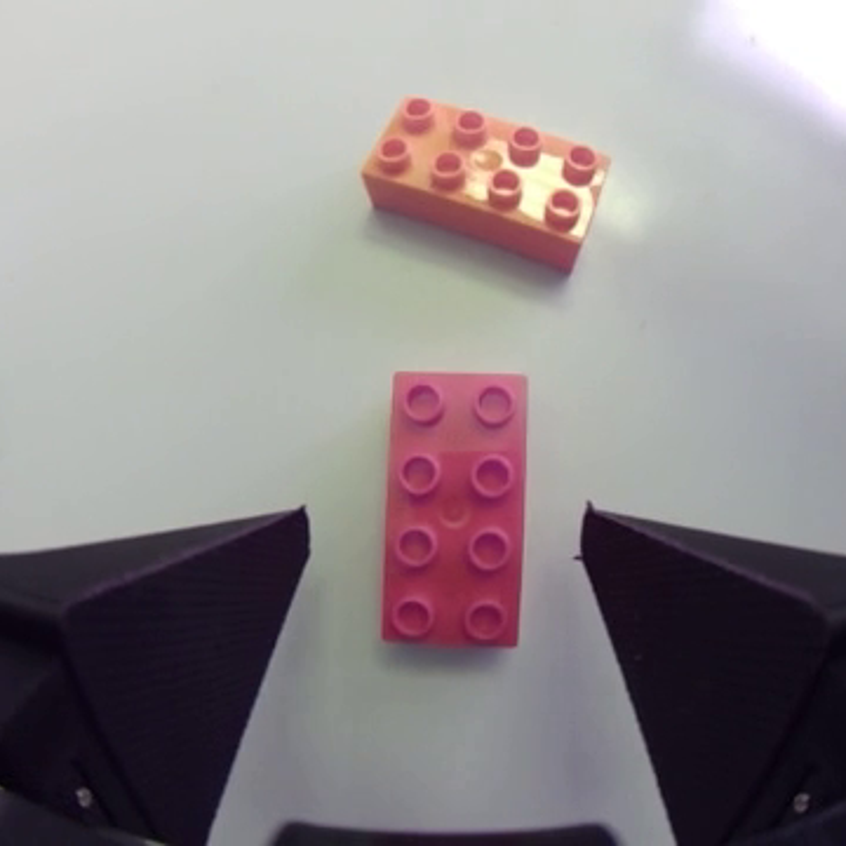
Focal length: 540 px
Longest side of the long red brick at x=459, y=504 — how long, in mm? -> 62
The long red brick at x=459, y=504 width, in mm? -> 30
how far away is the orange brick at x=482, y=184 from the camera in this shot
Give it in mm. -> 133
